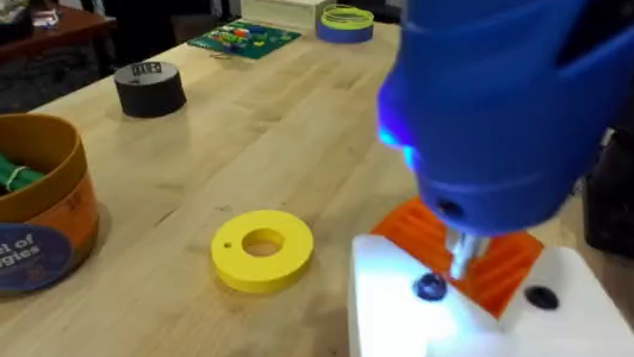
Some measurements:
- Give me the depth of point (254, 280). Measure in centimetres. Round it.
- 35 cm
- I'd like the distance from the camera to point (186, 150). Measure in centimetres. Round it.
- 53 cm
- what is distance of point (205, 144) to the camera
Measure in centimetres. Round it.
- 55 cm
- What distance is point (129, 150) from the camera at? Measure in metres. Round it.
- 0.53 m
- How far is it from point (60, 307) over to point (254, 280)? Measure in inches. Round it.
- 6 in
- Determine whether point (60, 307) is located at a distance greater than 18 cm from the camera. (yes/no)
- Yes
